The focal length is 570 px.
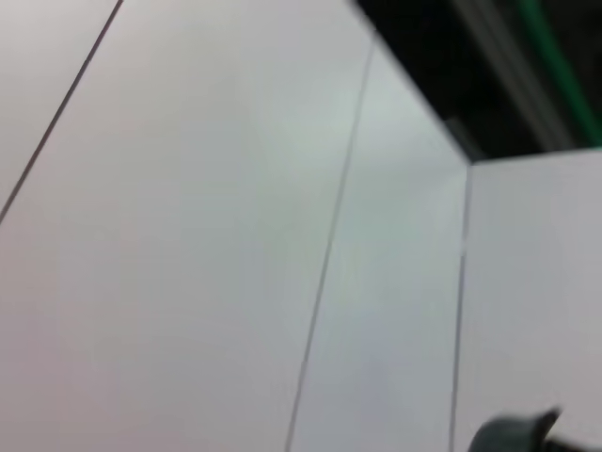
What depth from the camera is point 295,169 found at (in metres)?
0.847

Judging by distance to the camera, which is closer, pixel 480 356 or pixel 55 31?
pixel 55 31

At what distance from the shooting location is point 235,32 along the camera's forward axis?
0.795m

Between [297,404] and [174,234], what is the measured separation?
0.932 feet

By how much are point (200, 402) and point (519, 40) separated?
2.795 m

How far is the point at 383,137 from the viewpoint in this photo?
1073 millimetres

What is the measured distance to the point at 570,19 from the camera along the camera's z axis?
2.928 meters

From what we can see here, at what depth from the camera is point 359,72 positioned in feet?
3.433

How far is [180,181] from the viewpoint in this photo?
0.673 meters

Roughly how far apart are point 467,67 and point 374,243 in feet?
7.973

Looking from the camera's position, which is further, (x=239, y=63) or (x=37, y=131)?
(x=239, y=63)

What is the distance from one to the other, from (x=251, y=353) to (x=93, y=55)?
15.21 inches

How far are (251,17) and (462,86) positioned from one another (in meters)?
2.670

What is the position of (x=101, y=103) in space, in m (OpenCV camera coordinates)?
(-0.204, -0.132, 0.609)

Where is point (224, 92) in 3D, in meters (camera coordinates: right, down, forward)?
(-0.093, -0.179, 0.758)

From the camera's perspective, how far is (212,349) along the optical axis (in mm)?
660

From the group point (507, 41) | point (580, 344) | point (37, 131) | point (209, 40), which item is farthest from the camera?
point (507, 41)

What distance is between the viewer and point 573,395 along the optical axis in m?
0.976

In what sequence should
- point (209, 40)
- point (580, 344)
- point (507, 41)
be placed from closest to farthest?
point (209, 40), point (580, 344), point (507, 41)

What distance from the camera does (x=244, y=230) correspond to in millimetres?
741

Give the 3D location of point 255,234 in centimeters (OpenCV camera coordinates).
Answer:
(-5.2, 0.8, 75.5)

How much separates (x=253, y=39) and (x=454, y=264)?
2.148 feet
